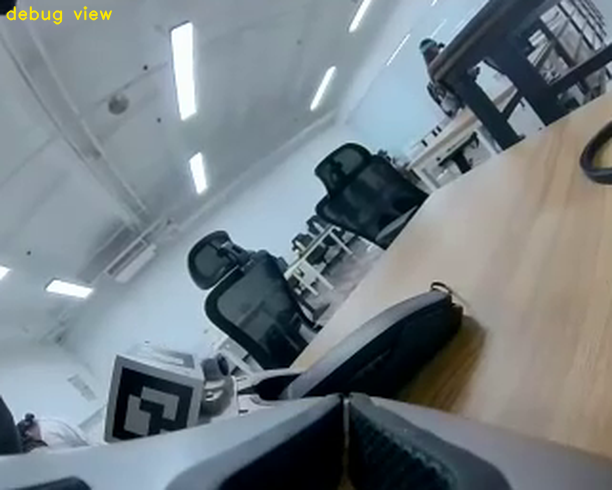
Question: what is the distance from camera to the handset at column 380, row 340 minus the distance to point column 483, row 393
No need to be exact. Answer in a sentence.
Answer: From the viewpoint, the handset at column 380, row 340 is farther than point column 483, row 393 by approximately 0.06 meters.

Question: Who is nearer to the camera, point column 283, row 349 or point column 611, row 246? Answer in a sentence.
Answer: Of point column 283, row 349 and point column 611, row 246, nearest the camera position is point column 611, row 246.

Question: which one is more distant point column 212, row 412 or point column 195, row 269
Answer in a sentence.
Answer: Of point column 212, row 412 and point column 195, row 269, the one farther from the camera is point column 195, row 269.

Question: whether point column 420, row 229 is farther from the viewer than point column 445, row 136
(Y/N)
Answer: N

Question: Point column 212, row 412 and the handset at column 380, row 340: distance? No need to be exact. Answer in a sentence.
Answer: Going straight from point column 212, row 412 to the handset at column 380, row 340 covers 0.13 meters.

